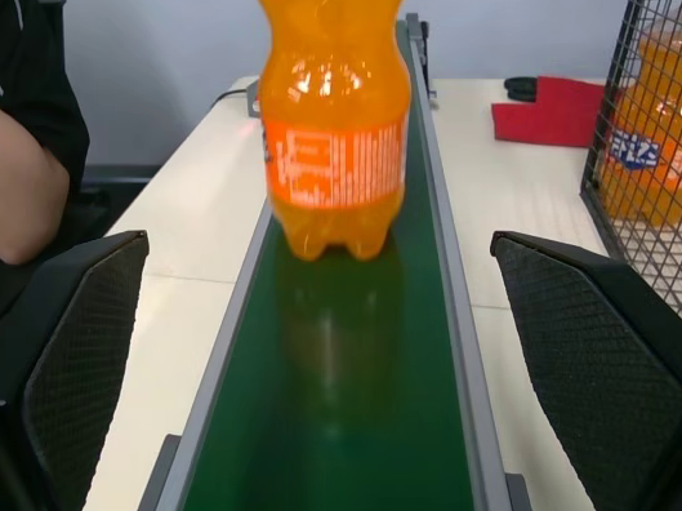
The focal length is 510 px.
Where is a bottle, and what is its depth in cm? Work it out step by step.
Location: (335, 87)
Endpoints: (261, 78), (409, 78)
Size in the image = 409 − 261 = 148 px
True size ≈ 5.9 cm
Depth = focal length × true size ÷ size in the image = 510 × 5.9 ÷ 148 = 20.3 cm
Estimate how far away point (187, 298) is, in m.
0.331
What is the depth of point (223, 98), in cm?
64.4
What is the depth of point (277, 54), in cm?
20.2
